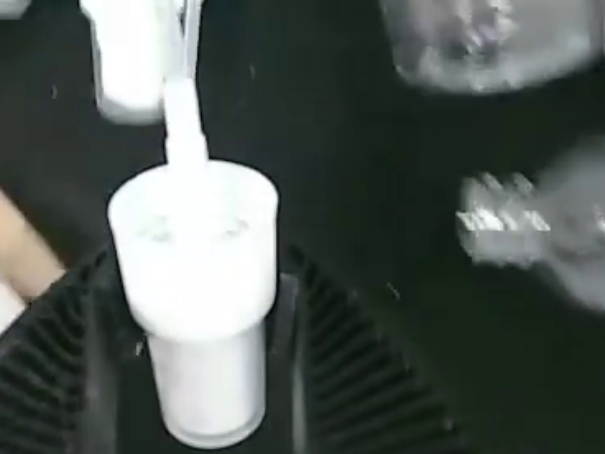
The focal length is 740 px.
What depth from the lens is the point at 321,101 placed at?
0.600 ft

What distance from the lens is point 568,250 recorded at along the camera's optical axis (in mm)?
194

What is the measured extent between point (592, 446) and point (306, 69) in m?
0.15

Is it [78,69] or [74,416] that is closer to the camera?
[74,416]

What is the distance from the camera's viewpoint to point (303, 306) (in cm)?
11.8

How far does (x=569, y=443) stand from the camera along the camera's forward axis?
0.25 metres

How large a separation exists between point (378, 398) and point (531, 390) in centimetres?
15.1

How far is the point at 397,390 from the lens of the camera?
0.325ft

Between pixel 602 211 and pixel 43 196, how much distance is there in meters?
0.14

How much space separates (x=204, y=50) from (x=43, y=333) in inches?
3.57

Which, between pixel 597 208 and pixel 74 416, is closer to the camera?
pixel 74 416

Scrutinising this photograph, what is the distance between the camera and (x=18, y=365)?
0.327 ft

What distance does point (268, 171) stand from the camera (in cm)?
19.1

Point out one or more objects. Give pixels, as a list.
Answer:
- thin tube (181, 112)

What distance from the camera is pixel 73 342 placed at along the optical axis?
0.344ft

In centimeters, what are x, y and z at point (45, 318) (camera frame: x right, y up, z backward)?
(-3.8, -1.3, -10.9)

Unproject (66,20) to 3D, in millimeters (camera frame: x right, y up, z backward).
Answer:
(-56, 49, -170)

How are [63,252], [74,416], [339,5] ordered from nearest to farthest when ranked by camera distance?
[74,416] < [339,5] < [63,252]
